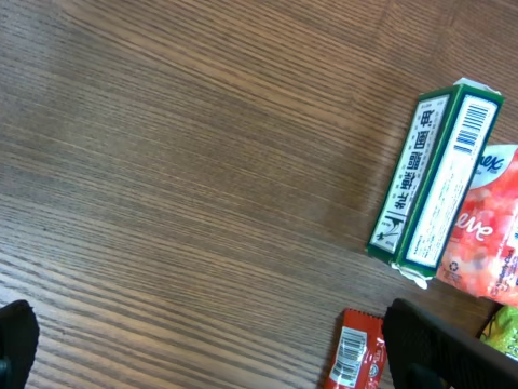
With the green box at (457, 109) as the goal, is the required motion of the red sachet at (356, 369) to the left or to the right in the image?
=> Right.
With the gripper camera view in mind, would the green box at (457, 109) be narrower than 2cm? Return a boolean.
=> False
